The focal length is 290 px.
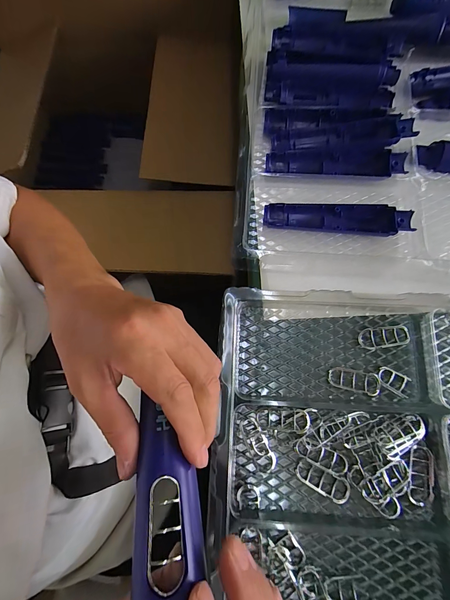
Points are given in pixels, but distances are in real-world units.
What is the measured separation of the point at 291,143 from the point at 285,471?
0.386 meters

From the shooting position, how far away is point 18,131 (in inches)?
30.29

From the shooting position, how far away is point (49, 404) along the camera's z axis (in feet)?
0.877

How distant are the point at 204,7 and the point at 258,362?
0.683m

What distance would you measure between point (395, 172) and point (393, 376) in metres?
0.245

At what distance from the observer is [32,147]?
2.507 feet

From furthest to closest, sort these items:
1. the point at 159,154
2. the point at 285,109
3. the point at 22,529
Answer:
the point at 159,154
the point at 285,109
the point at 22,529

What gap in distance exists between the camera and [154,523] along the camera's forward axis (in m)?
0.155

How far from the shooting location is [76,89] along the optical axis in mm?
703

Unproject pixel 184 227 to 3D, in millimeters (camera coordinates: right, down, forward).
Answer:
(-77, -139, 556)

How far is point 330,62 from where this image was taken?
0.379 metres

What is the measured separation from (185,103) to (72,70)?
279 millimetres

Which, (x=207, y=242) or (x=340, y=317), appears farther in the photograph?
(x=207, y=242)

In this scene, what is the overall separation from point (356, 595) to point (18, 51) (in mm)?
1064

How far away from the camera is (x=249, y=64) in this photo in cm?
40.5

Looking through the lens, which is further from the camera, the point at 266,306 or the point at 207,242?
the point at 207,242

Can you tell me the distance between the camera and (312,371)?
313 mm

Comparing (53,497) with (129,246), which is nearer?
(53,497)

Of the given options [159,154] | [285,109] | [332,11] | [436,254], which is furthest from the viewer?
[159,154]

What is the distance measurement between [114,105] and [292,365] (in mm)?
786

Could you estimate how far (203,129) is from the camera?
885 millimetres

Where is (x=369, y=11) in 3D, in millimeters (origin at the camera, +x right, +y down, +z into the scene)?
(223, -448, 448)

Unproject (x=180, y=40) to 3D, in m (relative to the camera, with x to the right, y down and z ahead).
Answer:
(-0.097, -0.568, 0.632)
